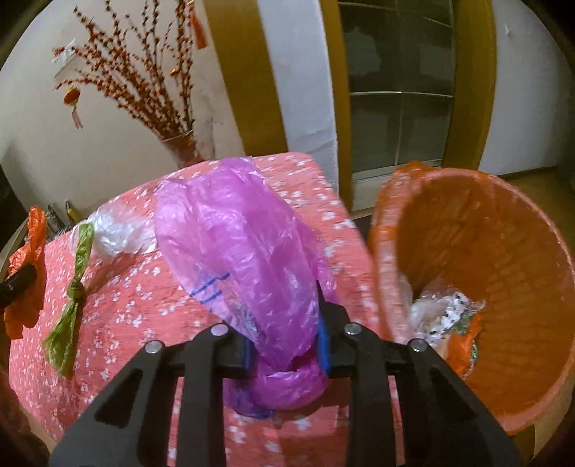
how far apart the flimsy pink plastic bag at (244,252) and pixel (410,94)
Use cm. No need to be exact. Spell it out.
one hundred thirty-eight centimetres
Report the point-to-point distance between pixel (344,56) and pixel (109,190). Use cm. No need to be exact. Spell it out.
one hundred twelve centimetres
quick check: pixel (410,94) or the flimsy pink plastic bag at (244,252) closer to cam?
the flimsy pink plastic bag at (244,252)
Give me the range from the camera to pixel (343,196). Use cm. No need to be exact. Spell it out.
one hundred two centimetres
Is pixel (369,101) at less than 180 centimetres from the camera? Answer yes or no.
yes
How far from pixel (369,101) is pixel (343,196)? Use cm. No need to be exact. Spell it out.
fifty-six centimetres
